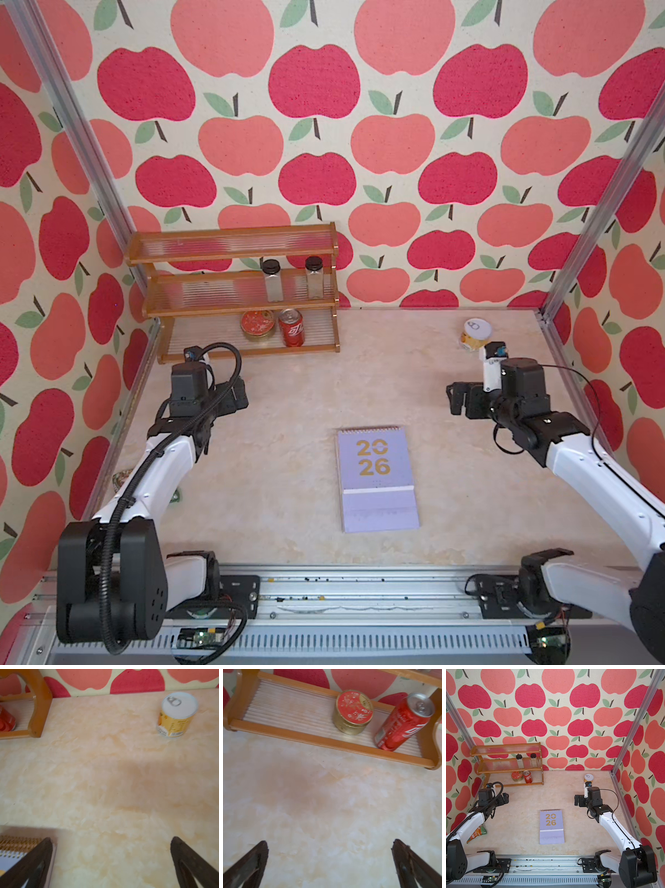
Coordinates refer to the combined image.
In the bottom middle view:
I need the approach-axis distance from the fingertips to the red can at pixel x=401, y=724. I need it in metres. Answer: Approx. 0.190 m
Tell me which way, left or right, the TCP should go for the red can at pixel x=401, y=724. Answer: Right
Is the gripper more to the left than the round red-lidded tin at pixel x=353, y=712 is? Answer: Yes
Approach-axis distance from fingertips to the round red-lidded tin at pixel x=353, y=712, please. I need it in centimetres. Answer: Approx. 26.4 cm
